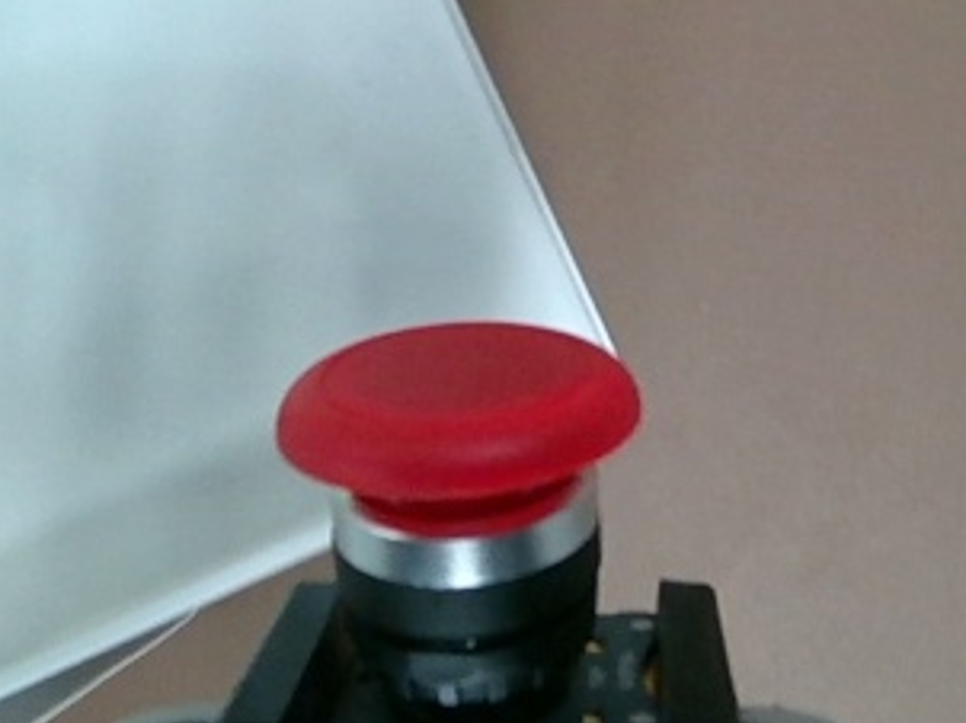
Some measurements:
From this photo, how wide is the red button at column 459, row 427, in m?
0.037 m wide.

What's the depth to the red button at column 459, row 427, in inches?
The camera is 5.0 in from the red button at column 459, row 427.

